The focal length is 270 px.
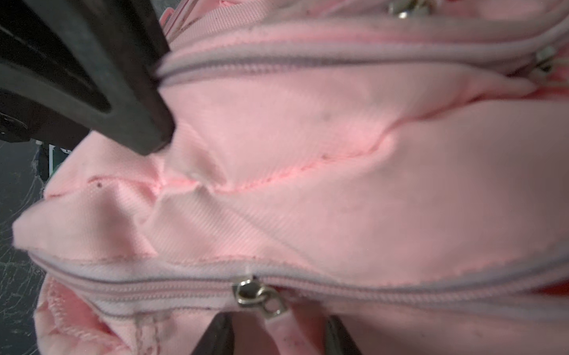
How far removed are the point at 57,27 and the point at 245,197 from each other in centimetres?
5.6

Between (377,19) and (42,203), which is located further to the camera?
(42,203)

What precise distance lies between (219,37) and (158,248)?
0.061m

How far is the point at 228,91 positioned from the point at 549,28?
0.335ft

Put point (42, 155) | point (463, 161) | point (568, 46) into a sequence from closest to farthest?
point (463, 161), point (568, 46), point (42, 155)

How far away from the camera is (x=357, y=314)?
0.088 metres

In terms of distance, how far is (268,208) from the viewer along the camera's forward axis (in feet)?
0.239

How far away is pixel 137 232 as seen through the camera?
8.8cm

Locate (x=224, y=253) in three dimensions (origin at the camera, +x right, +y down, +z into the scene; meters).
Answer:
(-0.019, 0.021, 0.081)

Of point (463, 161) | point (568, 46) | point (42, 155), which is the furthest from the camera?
point (42, 155)

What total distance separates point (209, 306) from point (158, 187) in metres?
0.041

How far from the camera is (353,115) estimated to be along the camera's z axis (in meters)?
0.066

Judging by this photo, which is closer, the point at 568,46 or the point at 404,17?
the point at 404,17

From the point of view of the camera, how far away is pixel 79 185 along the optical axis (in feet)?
0.295

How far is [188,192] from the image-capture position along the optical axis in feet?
0.253

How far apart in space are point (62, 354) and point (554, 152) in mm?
171

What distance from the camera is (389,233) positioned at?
0.231 ft

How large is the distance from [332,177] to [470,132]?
0.036 metres

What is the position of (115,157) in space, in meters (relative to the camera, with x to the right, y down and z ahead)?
(-0.057, -0.006, 0.089)

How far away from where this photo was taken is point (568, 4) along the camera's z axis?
9.1 centimetres

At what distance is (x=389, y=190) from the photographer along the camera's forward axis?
0.068 metres

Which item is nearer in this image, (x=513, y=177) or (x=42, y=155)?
(x=513, y=177)

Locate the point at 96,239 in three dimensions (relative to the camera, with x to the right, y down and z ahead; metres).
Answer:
(-0.063, 0.019, 0.087)
